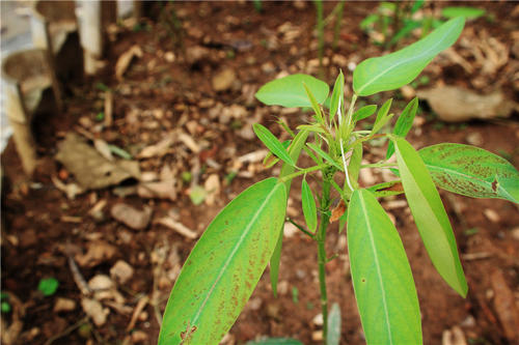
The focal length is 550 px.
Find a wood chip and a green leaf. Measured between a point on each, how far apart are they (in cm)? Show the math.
Wood chip: at (178, 227), depth ≈ 51.1 cm
Green leaf: at (280, 232), depth ≈ 26.6 cm
Gap across the image ≈ 9.0 cm
Depth gap = 51.1 - 26.6 = 24.5 cm
Total distance = √(gap across the image² + depth gap²) = √(9.0² + 24.5²) = 26.1 cm
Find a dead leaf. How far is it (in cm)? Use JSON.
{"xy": [93, 164], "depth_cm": 54.4}
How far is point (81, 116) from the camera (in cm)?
60.0
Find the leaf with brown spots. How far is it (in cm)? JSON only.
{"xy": [225, 265], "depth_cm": 24.1}
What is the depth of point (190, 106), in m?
0.617
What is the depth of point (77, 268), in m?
0.470
